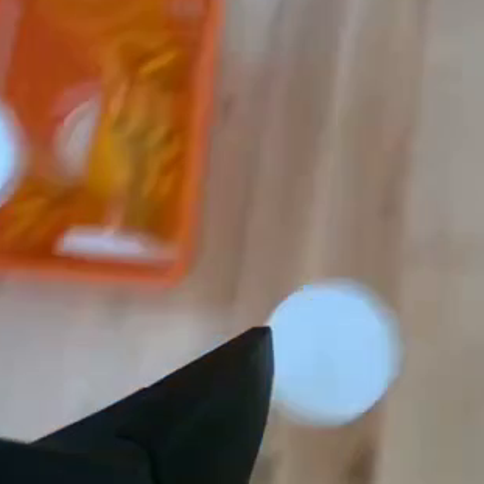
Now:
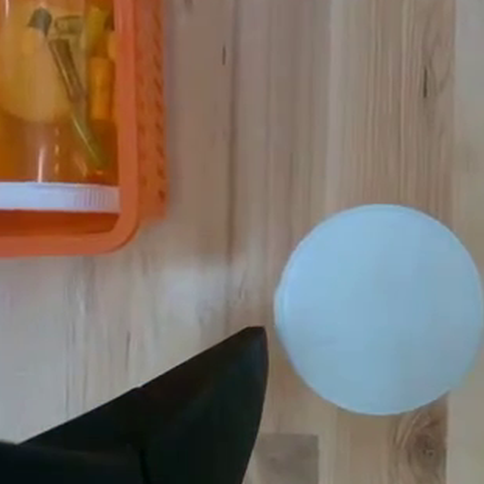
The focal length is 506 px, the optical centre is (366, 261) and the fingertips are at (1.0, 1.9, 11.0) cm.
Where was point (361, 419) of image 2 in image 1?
[311, 445]
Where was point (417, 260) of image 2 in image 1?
[355, 327]
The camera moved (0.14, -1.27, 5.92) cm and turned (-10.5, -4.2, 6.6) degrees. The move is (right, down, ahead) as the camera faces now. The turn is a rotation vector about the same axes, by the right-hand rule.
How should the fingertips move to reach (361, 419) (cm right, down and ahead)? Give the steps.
In image 1: (311, 445)
Lens distortion: small
With the camera's turn undone = (311, 445) rotated by (10.5, 4.2, -6.6) degrees = (365, 348)
Parallax in y = 348 - 419 = -71 px
Pixels from centre = 348 - 261 = 87 px
Depth = (focal length · move down - pixels from centre · move ahead) / parallax = (506 · (-1.27) - 87 · 5.92) / (-71) = (-642.62 - 515.04) / (-71) = -1157.66 / (-71) = 16.3 cm
Right of the camera = (x - centre x) · depth / focal length = (361 - 366) · 16.3 / 506 = -0.2 cm
Down from the camera = (y - centre y) · depth / focal length = (419 - 261) · 16.3 / 506 = 5.1 cm
Offset = (right, down, depth) - fingertips = (-0.2, 5.1, 16.3) - (1.0, 1.9, 11.0) = (-1.2, 3.2, 5.3) cm
Between the fingers? no
